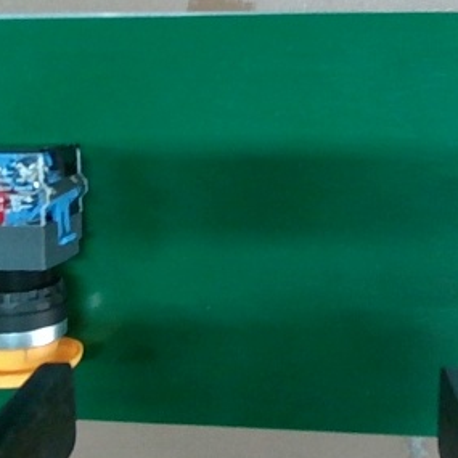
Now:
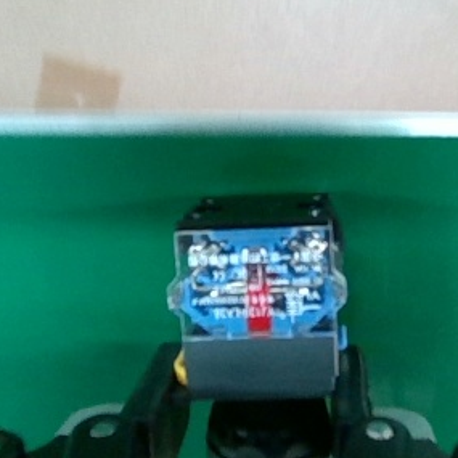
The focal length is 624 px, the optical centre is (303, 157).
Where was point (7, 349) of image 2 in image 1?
[188, 193]
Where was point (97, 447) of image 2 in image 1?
on the gripper
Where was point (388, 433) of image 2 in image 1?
on the gripper
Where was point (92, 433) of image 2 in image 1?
on the gripper
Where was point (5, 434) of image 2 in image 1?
on the gripper
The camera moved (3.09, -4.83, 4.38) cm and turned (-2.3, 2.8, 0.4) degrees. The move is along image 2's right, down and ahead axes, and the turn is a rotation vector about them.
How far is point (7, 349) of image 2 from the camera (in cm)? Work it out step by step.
In image 1: (188, 193)
Lens distortion: small
Without the rotation = (188, 193) rotated by (2.3, -2.8, -0.4) degrees = (157, 169)
Disparity in y = 169 - 349 = -180 px
Pixels from centre = 169 - 157 = 12 px
Depth = (focal length * move down - pixels from centre * move ahead) / disparity = (624 * (-4.83) - 12 * 4.38) / (-180) = (-3013.92 - 52.56) / (-180) = -3066.48 / (-180) = 17.0 cm
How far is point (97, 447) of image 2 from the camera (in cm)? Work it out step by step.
In image 1: it moves with the camera, so can't triangulate
Estimated depth: about 11.2 cm
